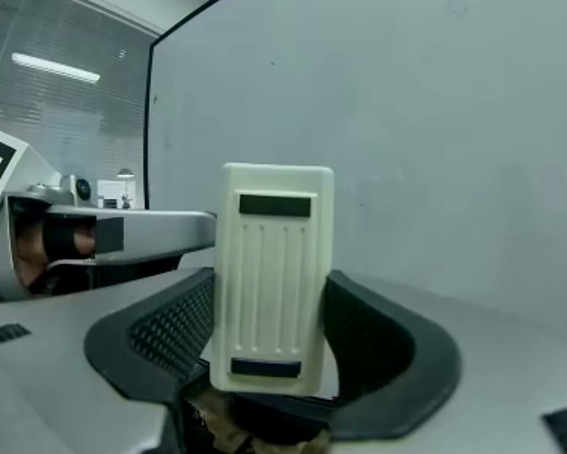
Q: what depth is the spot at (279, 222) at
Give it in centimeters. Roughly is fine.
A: about 10 centimetres
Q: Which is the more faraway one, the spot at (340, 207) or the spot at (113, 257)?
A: the spot at (340, 207)
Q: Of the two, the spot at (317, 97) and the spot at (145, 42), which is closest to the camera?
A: the spot at (317, 97)
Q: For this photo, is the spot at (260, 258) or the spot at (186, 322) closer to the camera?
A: the spot at (186, 322)
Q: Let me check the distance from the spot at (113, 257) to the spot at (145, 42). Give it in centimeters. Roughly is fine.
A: about 172 centimetres
